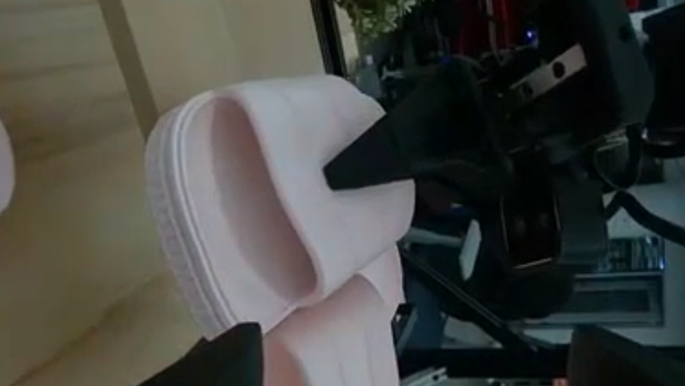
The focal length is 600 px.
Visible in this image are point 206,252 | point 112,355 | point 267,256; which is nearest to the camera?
point 206,252

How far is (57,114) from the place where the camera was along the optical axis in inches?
15.63

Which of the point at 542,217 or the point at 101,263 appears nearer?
the point at 542,217

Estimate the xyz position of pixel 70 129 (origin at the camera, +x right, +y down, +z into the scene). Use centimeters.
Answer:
(-18.0, -4.1, 40.6)

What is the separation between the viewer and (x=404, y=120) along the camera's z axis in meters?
0.271

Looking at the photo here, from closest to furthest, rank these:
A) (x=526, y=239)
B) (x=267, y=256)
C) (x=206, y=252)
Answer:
(x=206, y=252) → (x=267, y=256) → (x=526, y=239)

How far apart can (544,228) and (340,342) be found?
117 millimetres

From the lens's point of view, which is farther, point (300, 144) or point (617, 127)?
point (300, 144)

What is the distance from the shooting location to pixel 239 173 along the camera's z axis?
24.2 cm

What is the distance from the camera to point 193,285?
0.693 ft

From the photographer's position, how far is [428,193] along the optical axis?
1.062 ft

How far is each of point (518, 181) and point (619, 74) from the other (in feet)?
0.301

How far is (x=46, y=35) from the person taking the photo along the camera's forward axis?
1.308ft

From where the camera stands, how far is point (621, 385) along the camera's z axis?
0.277ft

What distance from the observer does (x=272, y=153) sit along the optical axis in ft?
0.788

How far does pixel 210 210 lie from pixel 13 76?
0.731 feet

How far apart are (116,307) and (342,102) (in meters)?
0.247

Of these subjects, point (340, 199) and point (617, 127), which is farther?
point (340, 199)

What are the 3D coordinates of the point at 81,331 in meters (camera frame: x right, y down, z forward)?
(-0.172, 0.092, 0.390)

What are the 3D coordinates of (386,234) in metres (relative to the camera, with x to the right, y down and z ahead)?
(0.021, 0.019, 0.276)

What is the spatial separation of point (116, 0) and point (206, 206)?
9.8 centimetres

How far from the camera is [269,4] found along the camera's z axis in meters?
0.372
